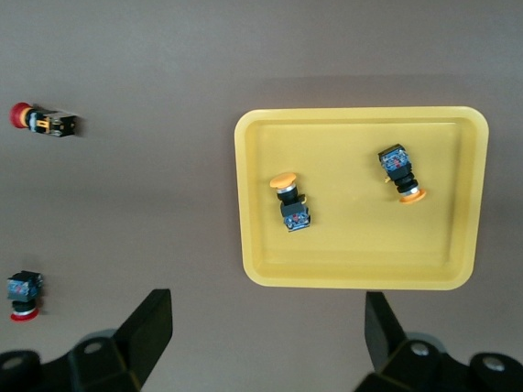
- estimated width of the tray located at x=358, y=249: 33.6 centimeters.
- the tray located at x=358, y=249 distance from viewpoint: 54.2 centimeters.
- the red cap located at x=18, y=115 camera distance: 50.2 centimeters.
